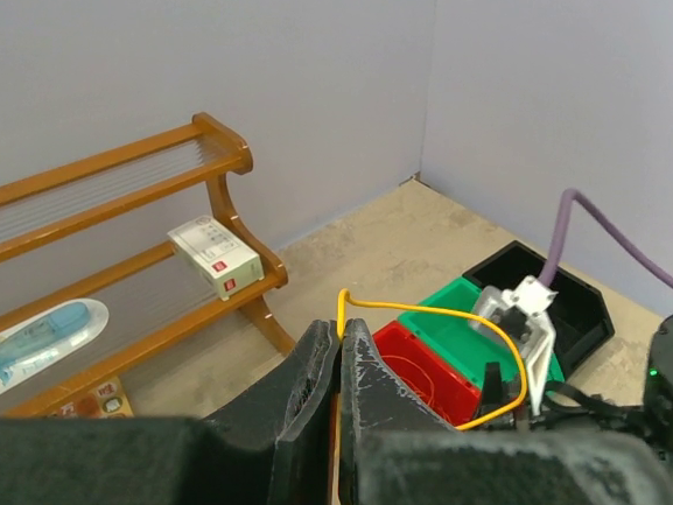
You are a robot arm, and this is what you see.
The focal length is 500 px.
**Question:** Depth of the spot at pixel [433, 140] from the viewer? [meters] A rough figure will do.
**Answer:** 0.97 m

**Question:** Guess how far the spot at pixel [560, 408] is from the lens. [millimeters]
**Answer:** 295 mm

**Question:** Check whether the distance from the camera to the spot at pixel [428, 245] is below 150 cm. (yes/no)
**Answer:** yes

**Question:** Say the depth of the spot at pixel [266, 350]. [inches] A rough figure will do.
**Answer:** 27 in

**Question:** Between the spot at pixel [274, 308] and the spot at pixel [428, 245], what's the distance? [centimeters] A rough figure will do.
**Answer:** 28 cm

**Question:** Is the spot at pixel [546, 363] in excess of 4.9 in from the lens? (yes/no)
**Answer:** yes

